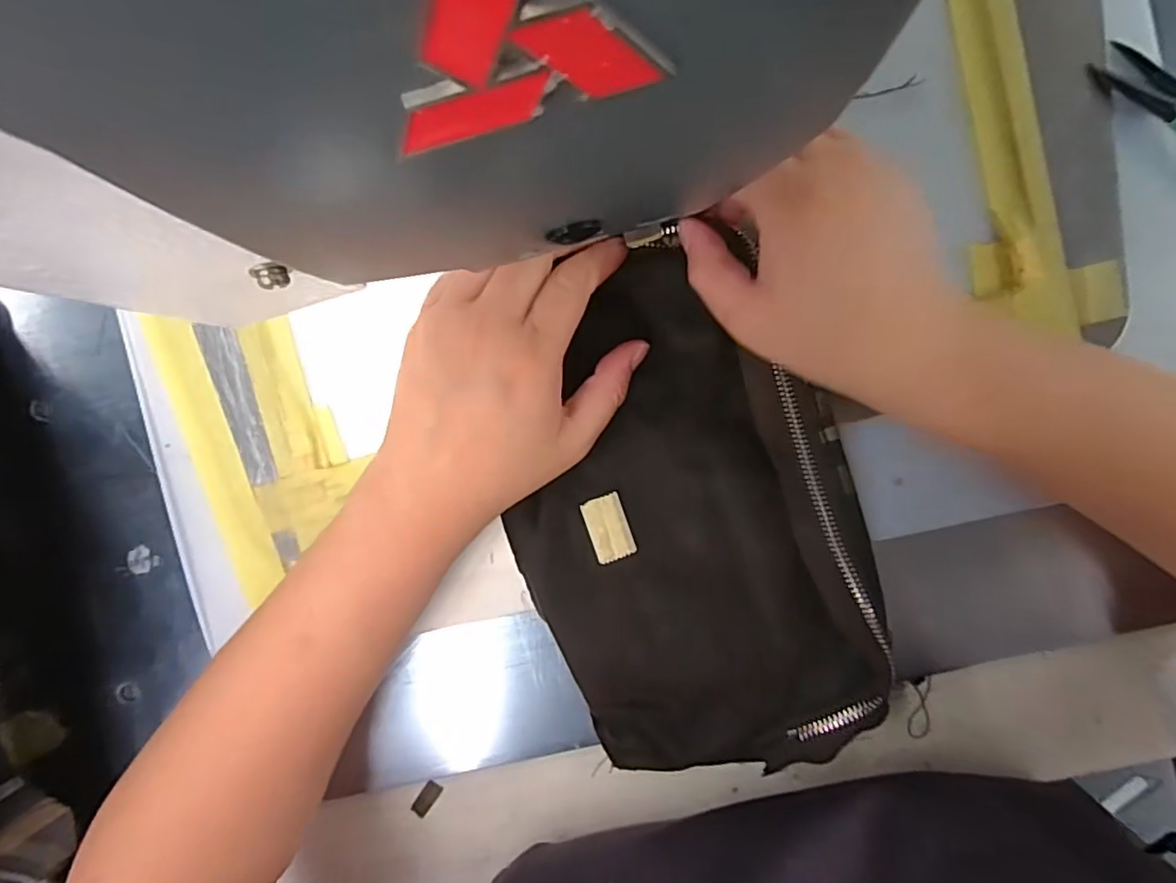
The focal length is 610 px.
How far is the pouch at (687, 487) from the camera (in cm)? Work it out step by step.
Opposite edges: (631, 249), (802, 761)
Physical size ~ 24.9 cm
Size in pixels = sqrt((802 - 631)**2 + (761 - 249)**2) = 540 px
Depth = focal length * physical size / size in pixels = 610 * 24.9 / 540 = 28.1 cm
